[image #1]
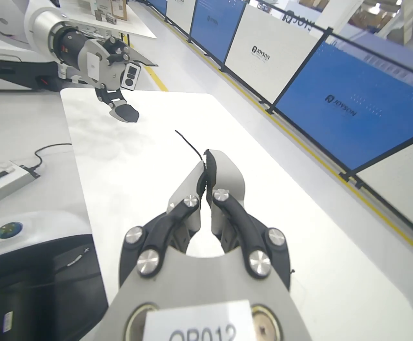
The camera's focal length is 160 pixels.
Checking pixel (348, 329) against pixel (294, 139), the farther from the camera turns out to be pixel (294, 139).
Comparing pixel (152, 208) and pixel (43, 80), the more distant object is pixel (43, 80).
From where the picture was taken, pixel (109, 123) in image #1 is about 40.8 cm away.
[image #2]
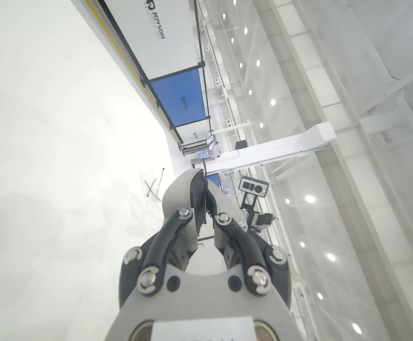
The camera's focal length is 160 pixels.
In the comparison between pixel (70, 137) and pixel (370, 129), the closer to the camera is pixel (70, 137).
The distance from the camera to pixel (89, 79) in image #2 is 27.6 cm.
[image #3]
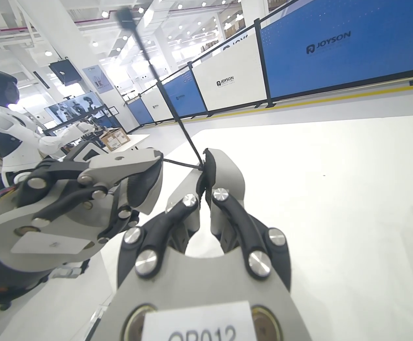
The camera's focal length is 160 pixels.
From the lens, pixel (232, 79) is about 237.4 cm away.
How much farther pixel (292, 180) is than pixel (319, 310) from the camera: 13.4 cm.
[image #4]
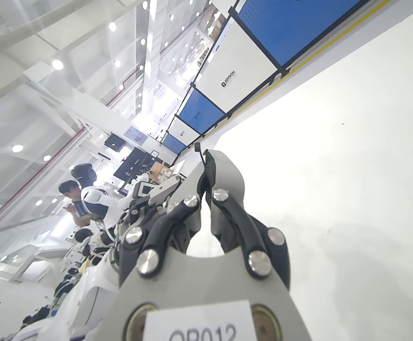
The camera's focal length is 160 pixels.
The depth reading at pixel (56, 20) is 361.1 cm.
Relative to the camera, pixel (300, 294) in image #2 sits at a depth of 391.3 cm.
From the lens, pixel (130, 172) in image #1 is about 34.2 cm away.
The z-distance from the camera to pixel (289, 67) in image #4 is 199.2 cm.
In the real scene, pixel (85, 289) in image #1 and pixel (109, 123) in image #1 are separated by 50.3 cm, point to point.
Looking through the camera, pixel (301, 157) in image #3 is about 32.5 cm away.
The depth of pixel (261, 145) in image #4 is 40.0 cm.
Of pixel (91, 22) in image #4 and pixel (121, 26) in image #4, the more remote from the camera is pixel (121, 26) in image #4.
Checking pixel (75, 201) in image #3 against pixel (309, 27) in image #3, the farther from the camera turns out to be pixel (309, 27) in image #3.
